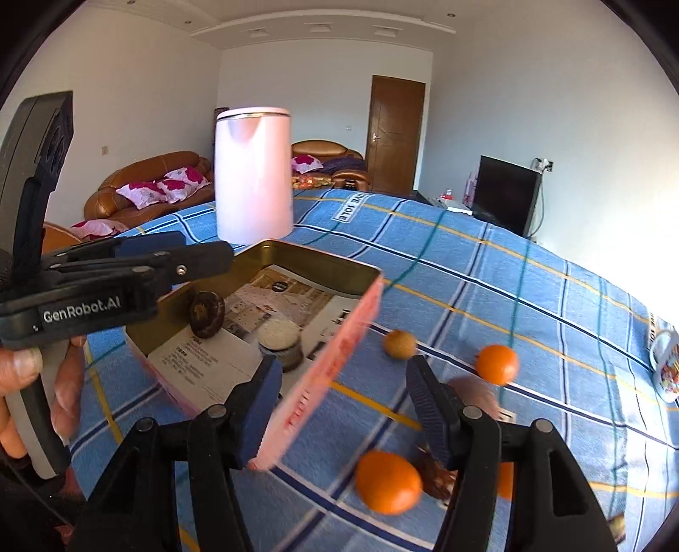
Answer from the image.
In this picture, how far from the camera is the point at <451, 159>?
106.9 inches
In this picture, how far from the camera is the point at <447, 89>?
99.8 inches
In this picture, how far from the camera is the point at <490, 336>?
9.6 inches
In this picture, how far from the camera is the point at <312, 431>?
6.1 inches
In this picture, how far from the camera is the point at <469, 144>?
85.8 inches
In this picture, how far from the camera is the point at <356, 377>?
7.8 inches
